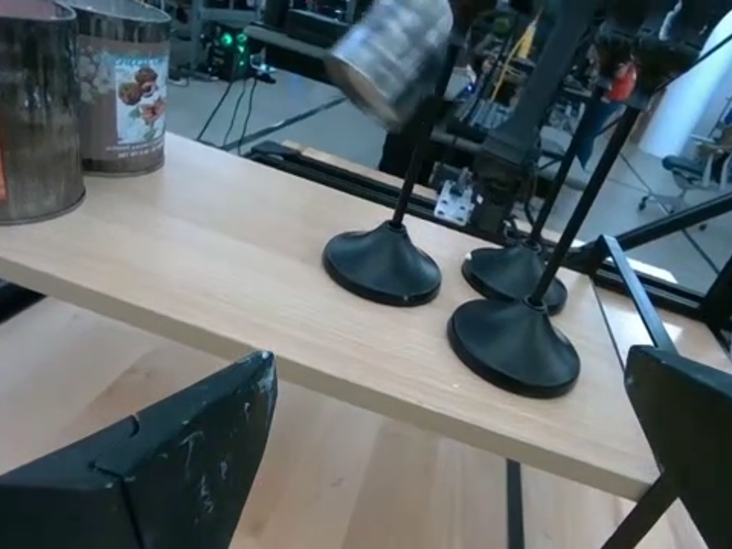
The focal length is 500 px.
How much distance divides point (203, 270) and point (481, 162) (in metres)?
0.559

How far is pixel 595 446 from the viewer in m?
0.196

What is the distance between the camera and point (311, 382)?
0.200 m

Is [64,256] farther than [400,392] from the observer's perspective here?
Yes

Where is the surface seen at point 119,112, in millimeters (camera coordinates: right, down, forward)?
(-136, -90, 284)

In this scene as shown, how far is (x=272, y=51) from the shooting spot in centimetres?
112.2

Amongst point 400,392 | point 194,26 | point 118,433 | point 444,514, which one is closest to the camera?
point 118,433

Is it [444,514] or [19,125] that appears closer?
[19,125]

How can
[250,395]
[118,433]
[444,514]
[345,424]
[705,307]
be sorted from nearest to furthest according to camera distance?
[118,433], [250,395], [444,514], [345,424], [705,307]

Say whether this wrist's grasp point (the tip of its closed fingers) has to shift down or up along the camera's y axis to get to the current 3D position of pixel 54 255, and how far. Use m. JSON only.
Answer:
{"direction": "up", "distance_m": 0.028}

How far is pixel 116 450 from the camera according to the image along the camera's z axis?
0.066 m

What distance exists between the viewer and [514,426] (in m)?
0.195

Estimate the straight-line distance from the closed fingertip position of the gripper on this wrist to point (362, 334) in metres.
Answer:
0.118

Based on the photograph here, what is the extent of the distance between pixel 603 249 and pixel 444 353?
0.185m

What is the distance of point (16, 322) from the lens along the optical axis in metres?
0.384

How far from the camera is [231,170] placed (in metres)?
0.353

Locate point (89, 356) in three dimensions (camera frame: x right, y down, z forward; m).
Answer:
(-0.201, 0.060, 0.373)

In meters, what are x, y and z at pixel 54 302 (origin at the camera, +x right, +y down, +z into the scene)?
(-0.250, 0.023, 0.414)

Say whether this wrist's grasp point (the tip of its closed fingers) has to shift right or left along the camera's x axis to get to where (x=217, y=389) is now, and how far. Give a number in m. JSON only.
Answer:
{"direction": "left", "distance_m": 0.043}

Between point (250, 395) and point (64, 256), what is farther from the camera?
point (64, 256)

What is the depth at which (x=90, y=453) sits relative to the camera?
6.6 cm

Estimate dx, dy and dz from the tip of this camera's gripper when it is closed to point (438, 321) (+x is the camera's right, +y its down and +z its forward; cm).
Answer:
(1.9, 0.3, 14.0)

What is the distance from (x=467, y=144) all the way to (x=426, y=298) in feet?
2.777

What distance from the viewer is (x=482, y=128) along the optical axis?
3.444 feet

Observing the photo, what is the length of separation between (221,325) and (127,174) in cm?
14.9

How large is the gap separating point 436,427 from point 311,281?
9.9 centimetres

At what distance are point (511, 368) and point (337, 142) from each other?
10.797 feet
